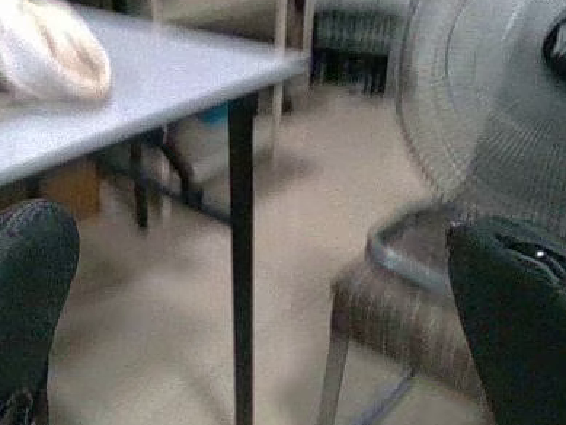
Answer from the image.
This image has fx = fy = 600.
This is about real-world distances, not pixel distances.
Pixel [505, 82] and pixel [443, 319] sit about 29.5cm from each other.
By my estimate, pixel [443, 319] is 78.2cm from the camera.
The estimated depth of pixel [485, 328] from the camera is 9.3cm.
The distance from the camera to pixel [42, 283] is 8.3cm.
In this image, the depth of pixel [483, 331] is roughly 9.4cm.
